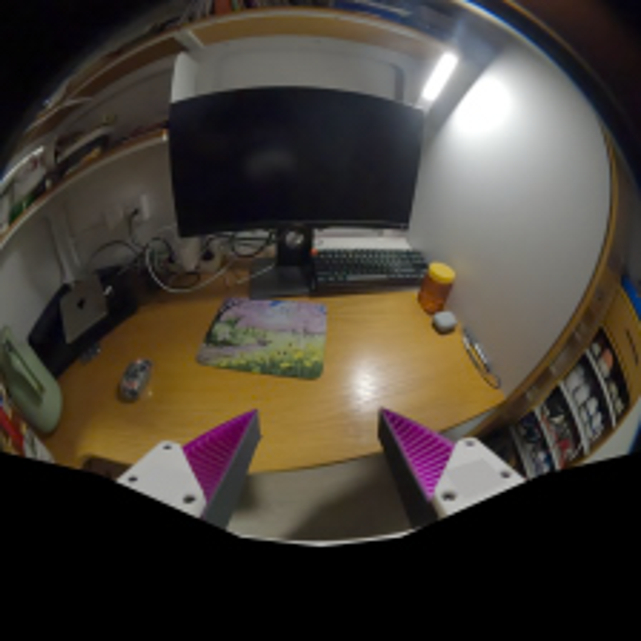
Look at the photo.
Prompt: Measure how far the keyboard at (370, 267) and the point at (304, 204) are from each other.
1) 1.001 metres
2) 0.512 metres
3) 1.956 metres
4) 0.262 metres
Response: 4)

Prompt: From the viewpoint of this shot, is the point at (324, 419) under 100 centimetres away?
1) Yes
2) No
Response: 1)

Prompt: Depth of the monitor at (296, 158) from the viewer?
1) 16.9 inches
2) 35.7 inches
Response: 1)

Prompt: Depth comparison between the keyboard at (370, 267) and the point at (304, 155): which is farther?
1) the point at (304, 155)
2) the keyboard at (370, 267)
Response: 2)

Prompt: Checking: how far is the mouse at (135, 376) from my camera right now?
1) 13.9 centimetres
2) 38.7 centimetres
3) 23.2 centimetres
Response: 2)

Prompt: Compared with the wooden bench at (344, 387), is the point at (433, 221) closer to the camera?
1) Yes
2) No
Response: 2)

